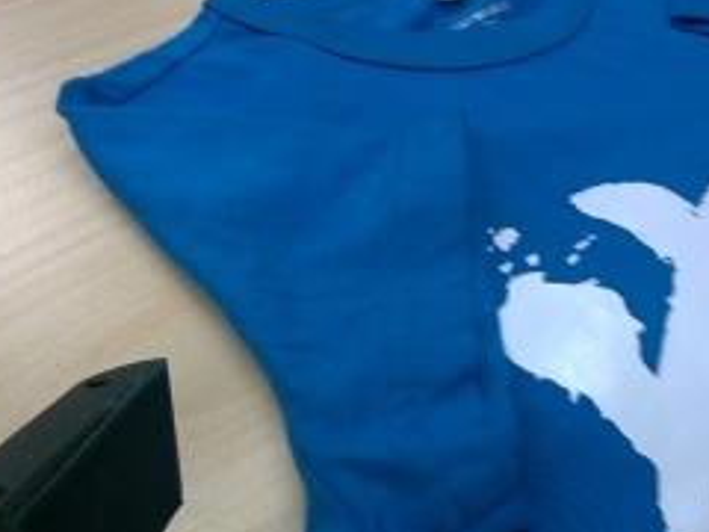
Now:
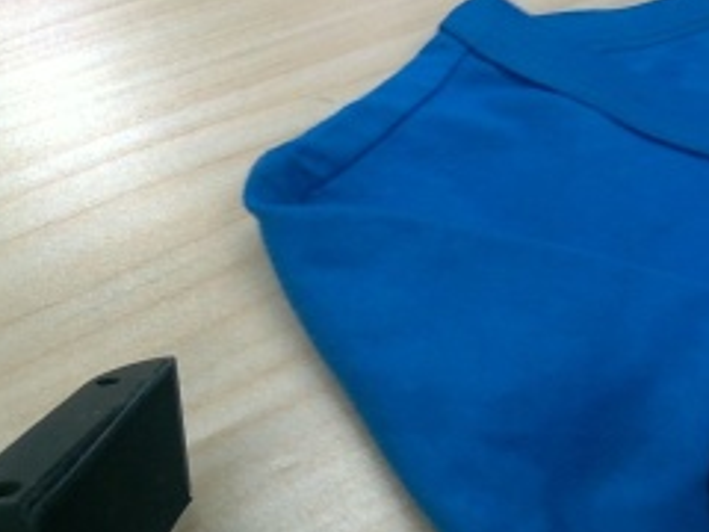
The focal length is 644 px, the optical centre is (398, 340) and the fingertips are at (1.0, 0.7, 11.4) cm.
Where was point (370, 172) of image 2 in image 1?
[154, 96]
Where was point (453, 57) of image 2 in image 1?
[214, 23]
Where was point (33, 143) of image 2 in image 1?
out of view
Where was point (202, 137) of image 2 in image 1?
[37, 90]
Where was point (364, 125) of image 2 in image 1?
[149, 67]
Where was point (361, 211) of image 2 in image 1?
[143, 112]
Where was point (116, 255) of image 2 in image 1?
out of view
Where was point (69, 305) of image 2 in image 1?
out of view
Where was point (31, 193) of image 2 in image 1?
out of view
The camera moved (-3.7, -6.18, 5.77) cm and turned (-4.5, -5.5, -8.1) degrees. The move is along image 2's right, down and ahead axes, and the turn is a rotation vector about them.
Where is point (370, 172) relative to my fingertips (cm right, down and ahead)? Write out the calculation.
Match in image 1: (154, 96)
Lens distortion: small
Corrected for the turn = (154, 96) rotated by (4.5, 5.5, 8.1) degrees = (255, 16)
Disparity in y = 16 - 172 = -156 px
Pixels from centre = 16 - 340 = -324 px
Depth = (focal length · move down - pixels from centre · move ahead) / disparity = (644 · (-6.18) - (-324) · 5.77) / (-156) = (-3979.92 - (-1869.48)) / (-156) = -2110.44 / (-156) = 13.5 cm
Right of the camera = (x - centre x) · depth / focal length = (370 - 398) · 13.5 / 644 = -0.6 cm
Down from the camera = (y - centre y) · depth / focal length = (172 - 340) · 13.5 / 644 = -3.5 cm
Offset = (right, down, depth) - fingertips = (-0.6, -3.5, 13.5) - (1.0, 0.7, 11.4) = (-1.6, -4.2, 2.1) cm
Is that point where the fingertips would close? no
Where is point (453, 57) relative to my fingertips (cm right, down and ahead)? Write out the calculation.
Match in image 1: (214, 23)
Lens distortion: small
Corrected for the turn = (214, 23) rotated by (4.5, 5.5, 8.1) degrees = (323, -55)
Disparity in x = 323 - 453 = -130 px
Pixels from centre = 323 - 398 = -75 px
Depth = (focal length · move right - pixels from centre · move ahead) / disparity = (644 · (-3.7) - (-75) · 5.77) / (-130) = (-2382.8 - (-432.75)) / (-130) = -1950.05 / (-130) = 15.0 cm
Right of the camera = (x - centre x) · depth / focal length = (453 - 398) · 15.0 / 644 = 1.3 cm
Down from the camera = (y - centre y) · depth / focal length = (57 - 340) · 15.0 / 644 = -6.6 cm
Offset = (right, down, depth) - fingertips = (1.3, -6.6, 15.0) - (1.0, 0.7, 11.4) = (0.3, -7.3, 3.6) cm
Is that point where the fingertips would close? no
